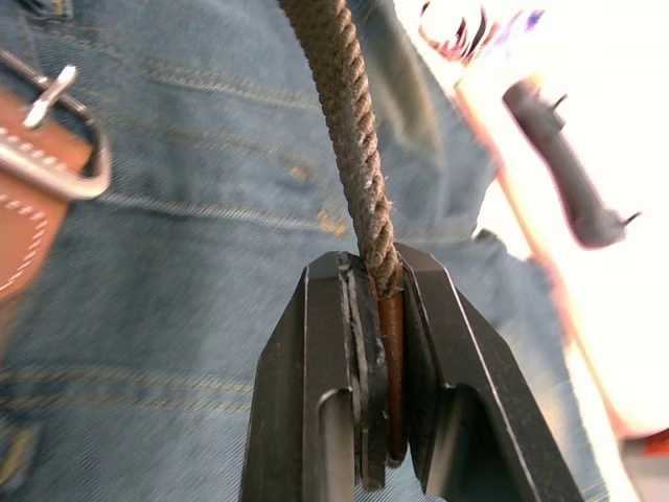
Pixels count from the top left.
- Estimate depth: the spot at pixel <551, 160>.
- 464 millimeters
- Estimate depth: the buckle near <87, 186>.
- 127 millimeters
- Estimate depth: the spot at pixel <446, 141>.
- 370 millimeters
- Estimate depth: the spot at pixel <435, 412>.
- 59 millimeters
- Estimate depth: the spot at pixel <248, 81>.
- 217 millimeters
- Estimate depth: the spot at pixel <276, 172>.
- 199 millimeters
